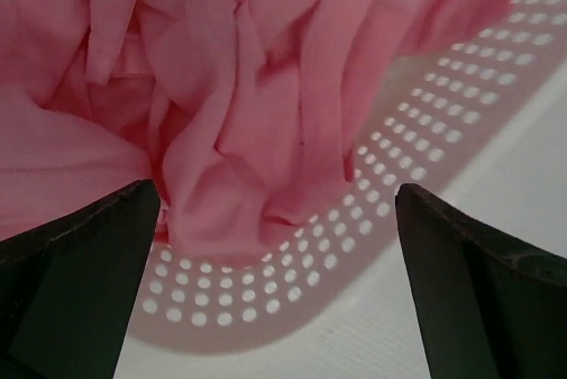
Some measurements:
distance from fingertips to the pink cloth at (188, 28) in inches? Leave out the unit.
3.8
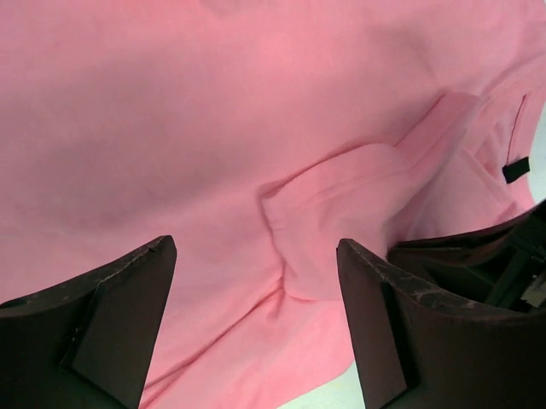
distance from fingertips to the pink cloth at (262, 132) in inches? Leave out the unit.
3.4
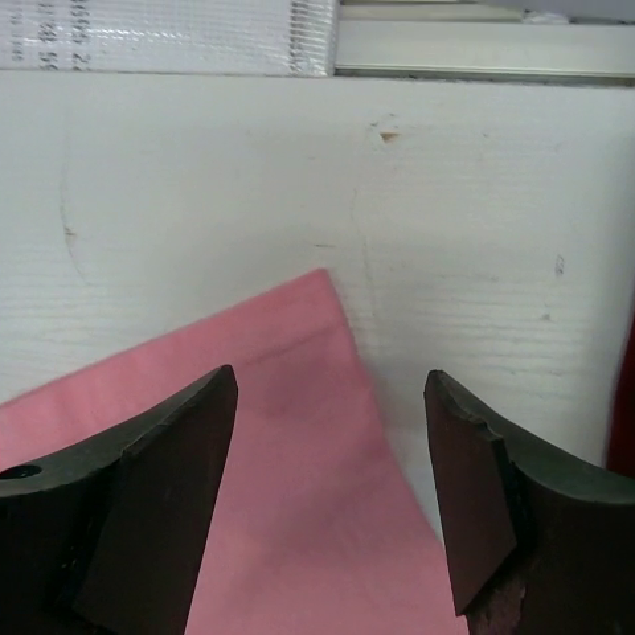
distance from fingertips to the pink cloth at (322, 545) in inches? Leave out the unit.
3.3
